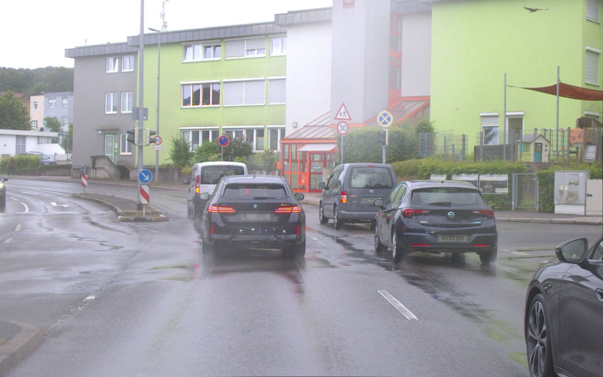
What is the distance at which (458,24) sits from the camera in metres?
58.0

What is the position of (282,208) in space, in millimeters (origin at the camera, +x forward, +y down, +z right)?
(18723, 413, -299)

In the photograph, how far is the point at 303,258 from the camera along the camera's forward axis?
63.0ft

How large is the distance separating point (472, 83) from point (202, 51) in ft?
83.7

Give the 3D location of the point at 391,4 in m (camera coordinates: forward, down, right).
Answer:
(60.59, -10.05, 5.16)

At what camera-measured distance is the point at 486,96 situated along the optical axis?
56.8 m

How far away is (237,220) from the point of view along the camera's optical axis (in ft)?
61.2

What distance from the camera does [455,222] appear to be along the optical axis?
699 inches

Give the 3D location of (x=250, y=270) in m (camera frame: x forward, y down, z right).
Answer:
(18.53, 1.46, -0.85)

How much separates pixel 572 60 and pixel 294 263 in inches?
1521

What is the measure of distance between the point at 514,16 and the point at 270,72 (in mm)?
21316

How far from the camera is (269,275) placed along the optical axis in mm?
16154

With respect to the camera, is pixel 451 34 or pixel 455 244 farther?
pixel 451 34

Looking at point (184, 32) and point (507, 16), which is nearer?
point (507, 16)

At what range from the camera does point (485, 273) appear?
17321 millimetres

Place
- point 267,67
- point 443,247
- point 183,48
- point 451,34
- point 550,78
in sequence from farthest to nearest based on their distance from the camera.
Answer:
point 183,48 > point 267,67 > point 451,34 > point 550,78 > point 443,247

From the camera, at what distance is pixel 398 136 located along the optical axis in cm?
4783

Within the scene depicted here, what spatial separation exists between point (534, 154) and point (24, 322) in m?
37.2

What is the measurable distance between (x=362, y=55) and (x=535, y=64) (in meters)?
9.76

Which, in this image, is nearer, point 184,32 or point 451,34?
point 451,34

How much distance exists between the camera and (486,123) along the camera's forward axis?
5688 cm

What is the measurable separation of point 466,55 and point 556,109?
602cm

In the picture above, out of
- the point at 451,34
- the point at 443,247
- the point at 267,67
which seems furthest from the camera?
the point at 267,67
